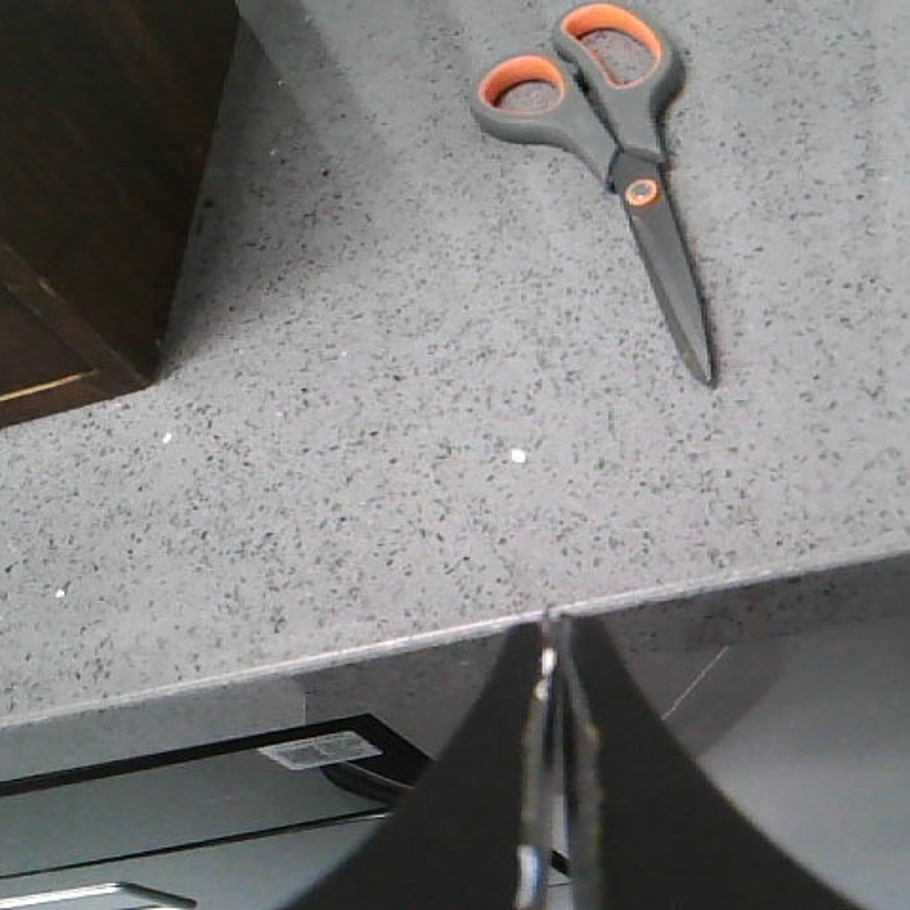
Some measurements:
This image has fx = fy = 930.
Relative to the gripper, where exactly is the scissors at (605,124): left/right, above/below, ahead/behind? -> right by 2.2cm, up by 5.8cm, forward by 26.2cm
